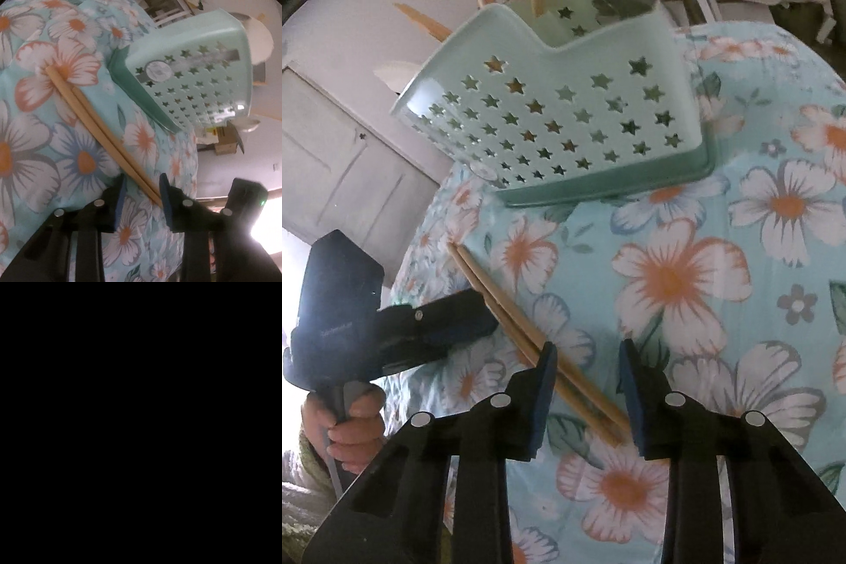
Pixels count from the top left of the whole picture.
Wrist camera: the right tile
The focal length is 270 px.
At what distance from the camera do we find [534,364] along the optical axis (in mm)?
130

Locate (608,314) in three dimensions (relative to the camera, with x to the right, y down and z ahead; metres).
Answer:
(0.020, 0.015, 0.120)

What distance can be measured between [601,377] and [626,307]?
3.3 centimetres

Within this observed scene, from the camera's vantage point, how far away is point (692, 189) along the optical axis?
0.12m

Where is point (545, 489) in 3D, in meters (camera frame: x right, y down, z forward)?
(-0.012, 0.100, 0.100)

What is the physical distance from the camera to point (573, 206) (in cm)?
16.2

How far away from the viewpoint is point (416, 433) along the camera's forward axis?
60 mm

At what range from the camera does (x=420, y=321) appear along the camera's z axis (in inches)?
5.09

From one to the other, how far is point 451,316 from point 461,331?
1.4 centimetres

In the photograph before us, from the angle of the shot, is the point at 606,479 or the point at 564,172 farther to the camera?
the point at 564,172

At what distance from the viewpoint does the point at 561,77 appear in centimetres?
8.8

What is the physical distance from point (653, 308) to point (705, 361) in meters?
0.03

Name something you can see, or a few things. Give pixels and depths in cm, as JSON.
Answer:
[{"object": "mint utensil holder", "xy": [563, 117], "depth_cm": 11.1}]

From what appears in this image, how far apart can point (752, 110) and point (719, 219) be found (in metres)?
0.09

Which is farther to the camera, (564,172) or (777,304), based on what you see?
(564,172)

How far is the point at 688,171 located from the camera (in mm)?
124

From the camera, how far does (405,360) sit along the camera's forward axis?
16.5 centimetres

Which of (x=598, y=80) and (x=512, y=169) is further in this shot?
(x=512, y=169)
